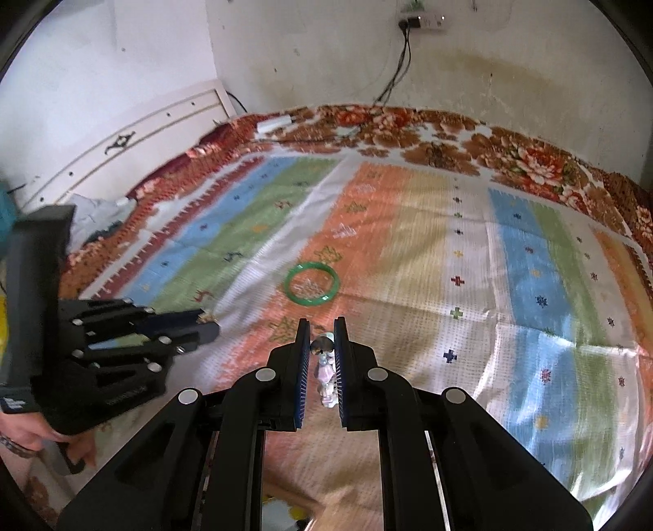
<question>Looking at this photo, what's the depth of the spot at pixel (260, 216)?
1) 193.2 centimetres
2) 393.8 centimetres
3) 94.8 centimetres
4) 46.5 centimetres</question>
<answer>4) 46.5 centimetres</answer>
<question>From where this photo was taken, how far away is the spot at pixel (270, 310)?
1) 68.0 centimetres
2) 31.0 centimetres
3) 148.8 centimetres</question>
<answer>2) 31.0 centimetres</answer>
<question>Find the depth of the spot at pixel (329, 241).
1) 39.8 centimetres
2) 19.6 centimetres</question>
<answer>1) 39.8 centimetres</answer>
